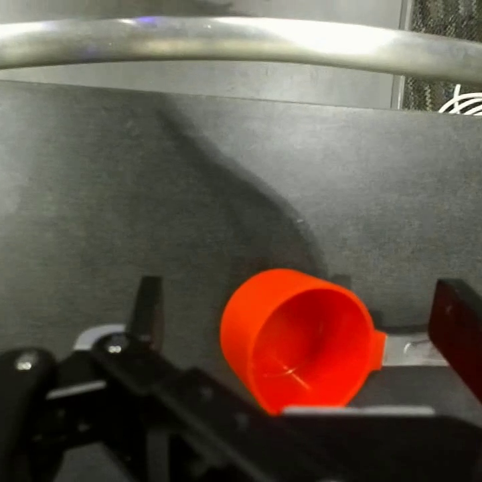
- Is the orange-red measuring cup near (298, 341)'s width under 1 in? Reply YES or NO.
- NO
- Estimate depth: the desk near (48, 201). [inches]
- 8.3 in
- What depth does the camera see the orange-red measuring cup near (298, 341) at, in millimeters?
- 213 mm
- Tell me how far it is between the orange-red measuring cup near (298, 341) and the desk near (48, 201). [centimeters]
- 12.3 cm
